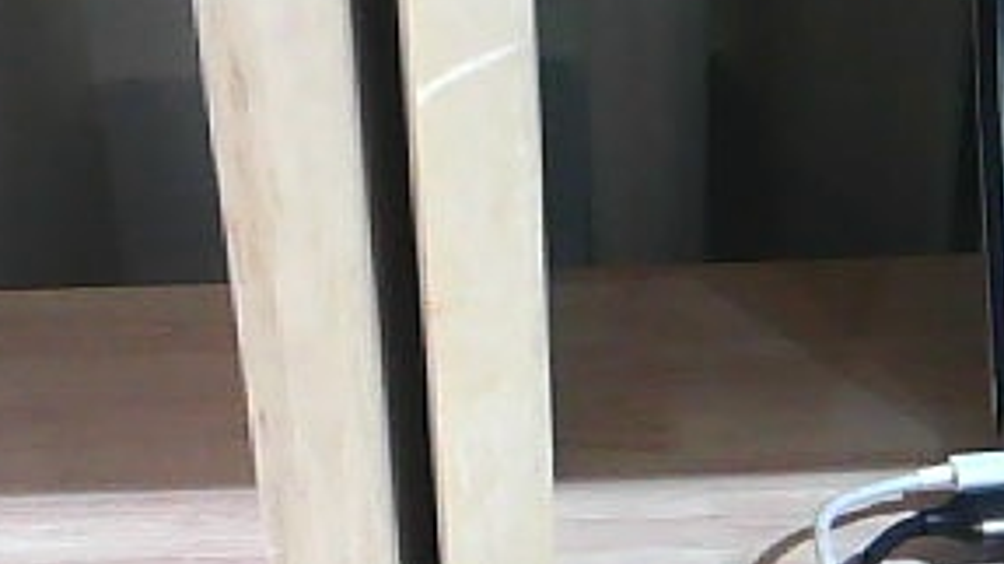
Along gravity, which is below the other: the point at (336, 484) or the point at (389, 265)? The one that's lower is the point at (336, 484).
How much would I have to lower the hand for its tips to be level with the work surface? To bring its tips level with the work surface, the hand must descend 16.0 centimetres.
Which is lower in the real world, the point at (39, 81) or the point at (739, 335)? The one that's lower is the point at (739, 335).
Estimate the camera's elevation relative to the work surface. The camera is 24.1 centimetres above the work surface.
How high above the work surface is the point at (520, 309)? Measured up from the work surface, the point at (520, 309) is at 13.3 centimetres.
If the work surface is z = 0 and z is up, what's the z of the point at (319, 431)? Relative to the work surface, the height of the point at (319, 431) is 11.7 centimetres.
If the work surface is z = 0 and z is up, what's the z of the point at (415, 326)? The point at (415, 326) is 12.8 centimetres above the work surface.
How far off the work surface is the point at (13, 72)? Measured up from the work surface, the point at (13, 72) is at 4.1 centimetres.
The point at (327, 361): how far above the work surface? The point at (327, 361) is 12.8 centimetres above the work surface.
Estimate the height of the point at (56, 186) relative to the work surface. Relative to the work surface, the height of the point at (56, 186) is 0.0 centimetres.
